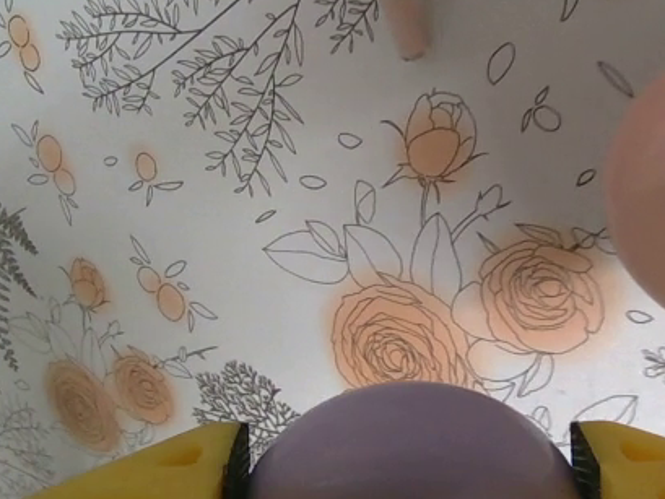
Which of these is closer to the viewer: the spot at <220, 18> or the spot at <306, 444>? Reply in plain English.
the spot at <306, 444>

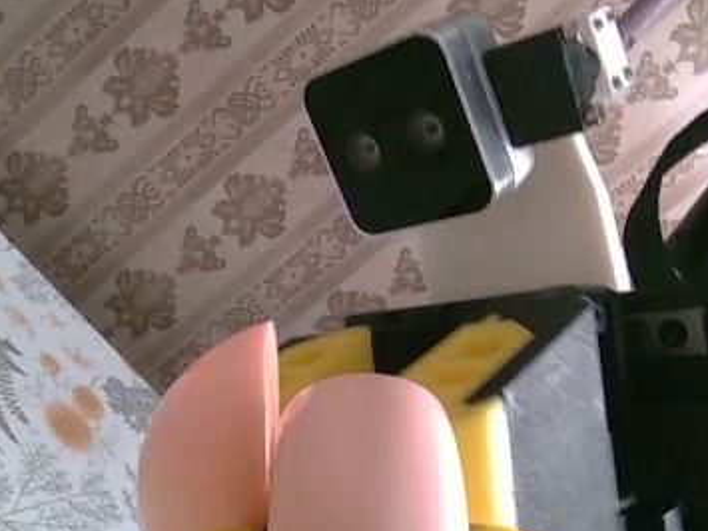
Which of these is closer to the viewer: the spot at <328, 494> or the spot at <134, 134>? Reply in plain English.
the spot at <328, 494>

